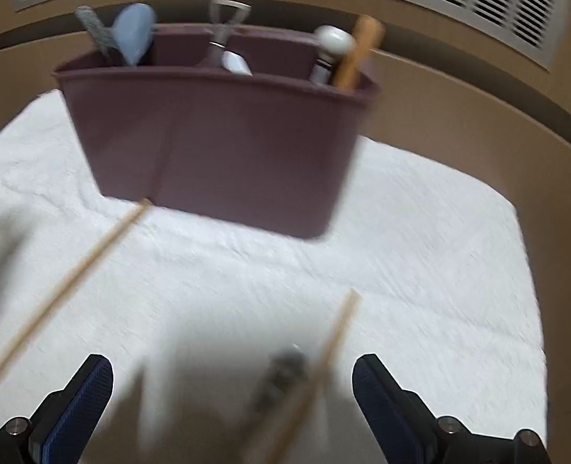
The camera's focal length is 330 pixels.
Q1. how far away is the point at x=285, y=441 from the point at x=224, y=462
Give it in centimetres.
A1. About 3.0 centimetres

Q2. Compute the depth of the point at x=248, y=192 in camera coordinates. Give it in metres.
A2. About 0.187 metres

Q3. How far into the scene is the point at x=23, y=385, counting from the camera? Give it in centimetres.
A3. About 11.9 centimetres

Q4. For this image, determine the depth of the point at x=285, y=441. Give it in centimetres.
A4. About 12.9 centimetres

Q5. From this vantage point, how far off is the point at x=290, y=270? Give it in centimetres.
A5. About 19.3 centimetres

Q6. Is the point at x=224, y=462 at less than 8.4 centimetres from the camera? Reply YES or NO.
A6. NO

